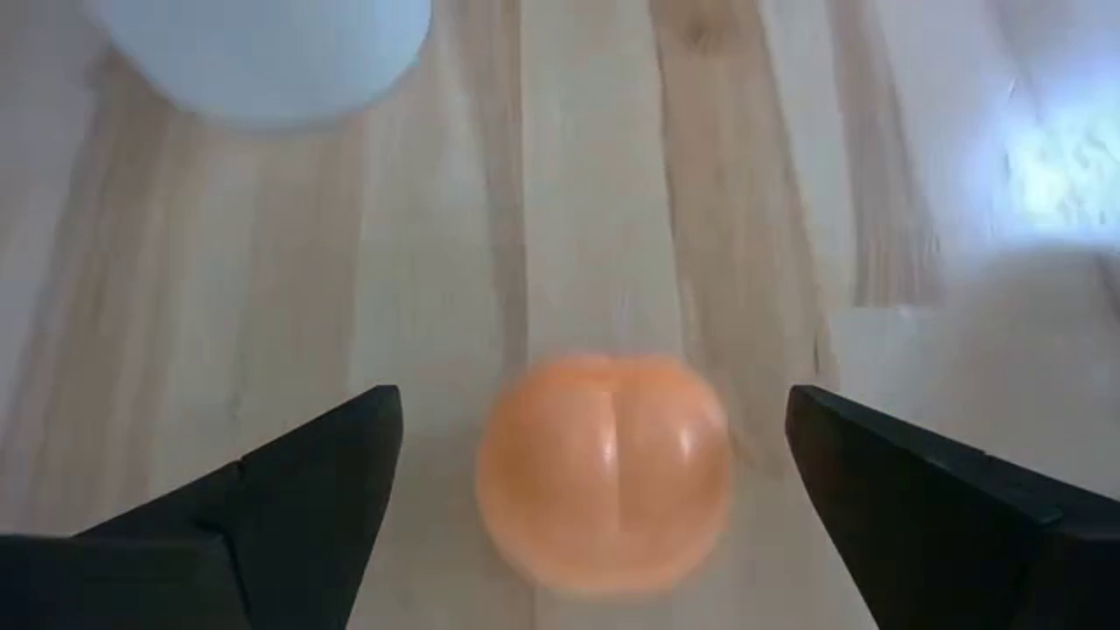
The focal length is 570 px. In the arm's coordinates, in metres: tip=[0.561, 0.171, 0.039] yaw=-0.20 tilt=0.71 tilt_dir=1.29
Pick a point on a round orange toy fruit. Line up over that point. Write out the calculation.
Round orange toy fruit: at (602, 464)
Spot straight below the gripper: (614, 413)
Offset right in the image ≈ -0.003 m
Offset up in the image ≈ -0.010 m
Image right, in the arm's axes = (cos(yaw), sin(yaw)) = (cos(-0.20), sin(-0.20)) = (0.980, -0.199)
Image up, in the arm's axes = (-sin(yaw), cos(yaw)) = (0.199, 0.980)
Move = offset right × image right + offset up × image up = -0.003 × (0.980, -0.199) + (-0.010) × (0.199, 0.980) = (-0.005, -0.009) m
New position = tip + move = (0.561, 0.171) + (-0.005, -0.009) = (0.556, 0.162) m
Length of the move = √((-0.005)² + (-0.009)²) = 0.010 m
Lined up already (within 0.02 m)? 0.010 < 0.02, so yes
